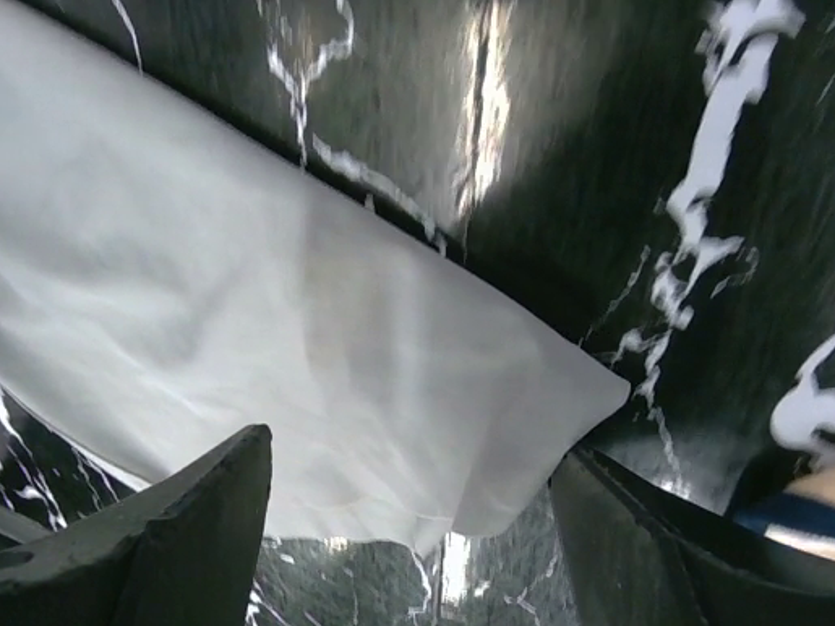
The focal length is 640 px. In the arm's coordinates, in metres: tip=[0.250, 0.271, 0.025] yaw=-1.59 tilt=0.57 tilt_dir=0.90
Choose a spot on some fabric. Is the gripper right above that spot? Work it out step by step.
Fabric: pixel (161, 287)
Going straight down, the gripper lands at: (427, 422)
Offset right in the image ≈ -0.080 m
Offset up in the image ≈ 0.022 m
Image right, in the arm's axes = (cos(yaw), sin(yaw)) = (cos(-1.59), sin(-1.59)) = (-0.019, -1.000)
Image up, in the arm's axes = (-sin(yaw), cos(yaw)) = (1.000, -0.019)
Move = offset right * image right + offset up * image up = -0.080 * (-0.019, -1.000) + 0.022 * (1.000, -0.019) = (0.024, 0.080) m
Target = tip + move = (0.250, 0.271) + (0.024, 0.080) = (0.274, 0.351) m
Distance to move = sqrt(0.024^2 + 0.080^2) = 0.084 m
Lined up (within 0.02 m)? 0.084 >= 0.02, so no
